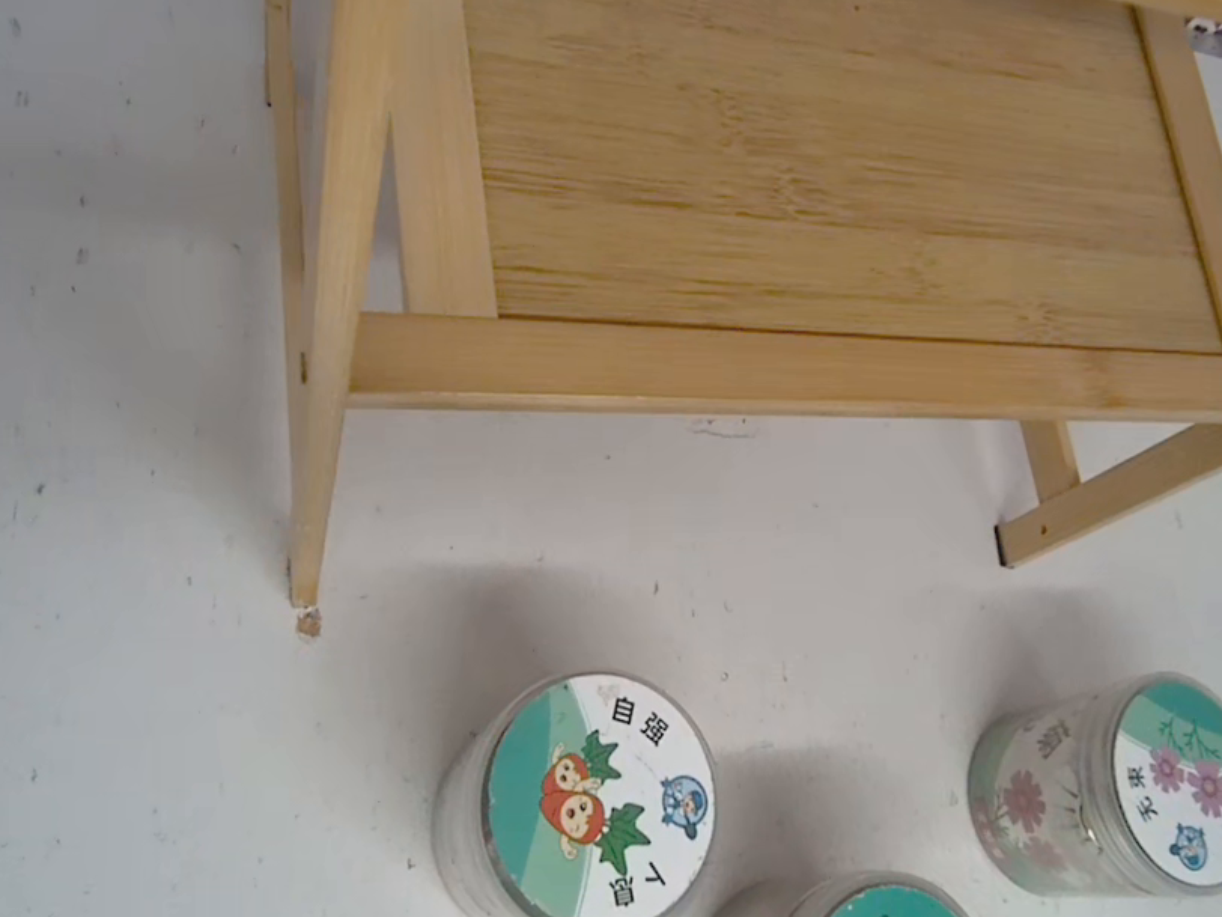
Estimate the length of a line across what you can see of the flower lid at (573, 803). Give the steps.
True size ≈ 7.5 cm
Endpoints: (485, 803), (714, 803)
Apparent size = 714 - 485 = 229 px
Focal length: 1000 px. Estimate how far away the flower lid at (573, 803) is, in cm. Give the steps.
Depth = focal length · true size / apparent size = 1000 · 7.5 / 229 = 32.8 cm
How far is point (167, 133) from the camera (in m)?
0.418
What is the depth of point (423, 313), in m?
0.243
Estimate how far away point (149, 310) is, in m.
0.396
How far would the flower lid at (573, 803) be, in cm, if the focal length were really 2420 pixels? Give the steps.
Depth = focal length · true size / apparent size = 2420 · 7.5 / 229 = 79.3 cm
